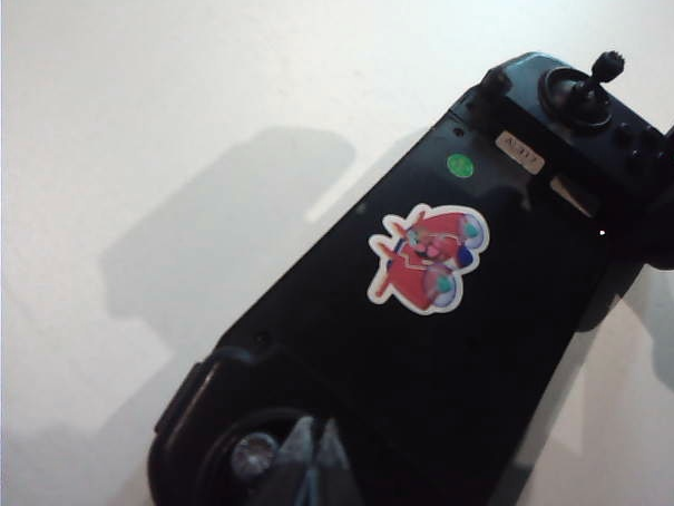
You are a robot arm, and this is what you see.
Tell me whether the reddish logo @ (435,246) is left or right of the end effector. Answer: right
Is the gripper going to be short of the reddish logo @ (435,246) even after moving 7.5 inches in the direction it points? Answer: no
